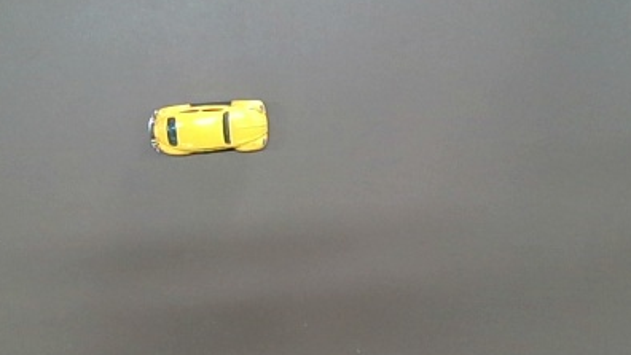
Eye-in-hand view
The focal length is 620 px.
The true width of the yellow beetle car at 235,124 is 4.4 cm.
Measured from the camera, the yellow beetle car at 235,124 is 56.8 cm away.
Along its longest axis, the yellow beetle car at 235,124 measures 11.0 cm.
